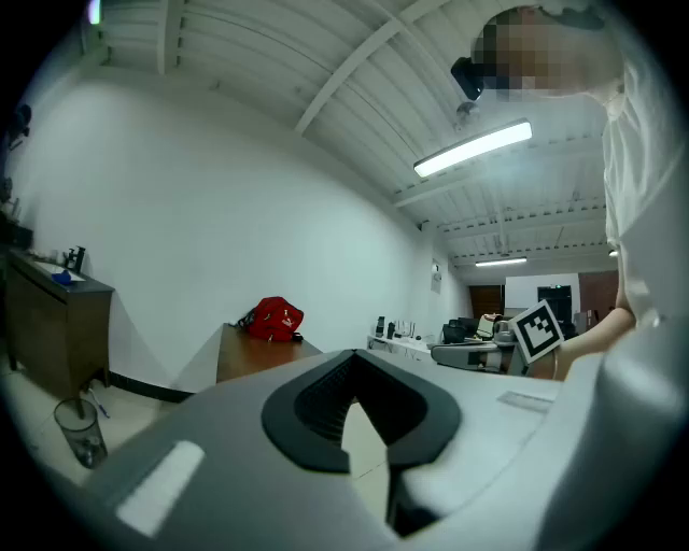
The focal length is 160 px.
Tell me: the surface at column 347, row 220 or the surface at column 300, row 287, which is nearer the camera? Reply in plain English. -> Checking the surface at column 347, row 220 against the surface at column 300, row 287, the one with less depth is the surface at column 300, row 287.
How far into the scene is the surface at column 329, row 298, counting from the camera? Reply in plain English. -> The surface at column 329, row 298 has a depth from the camera of 5.2 feet.
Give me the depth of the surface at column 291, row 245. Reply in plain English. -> The surface at column 291, row 245 appears at a camera distance of 4.5 feet.
